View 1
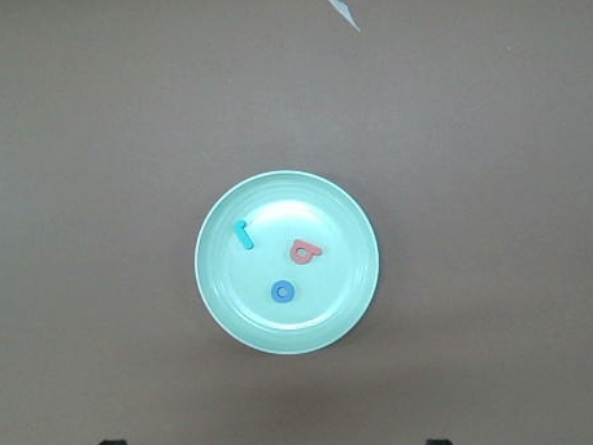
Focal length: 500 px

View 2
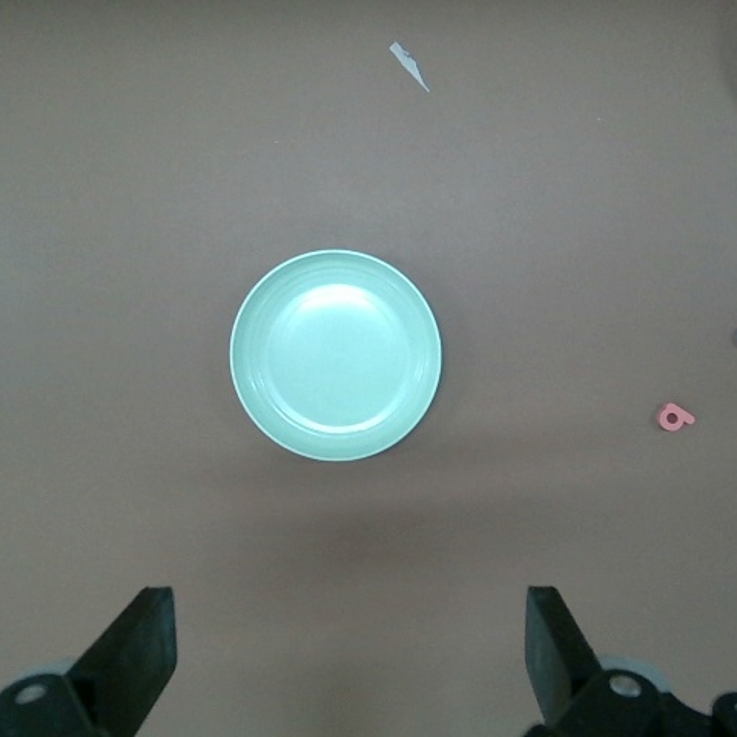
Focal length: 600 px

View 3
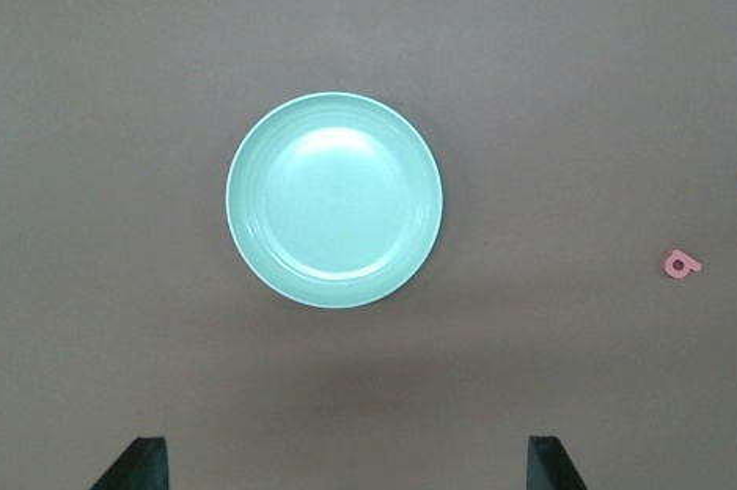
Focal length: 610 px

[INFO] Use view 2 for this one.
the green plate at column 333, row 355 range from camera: 22 in
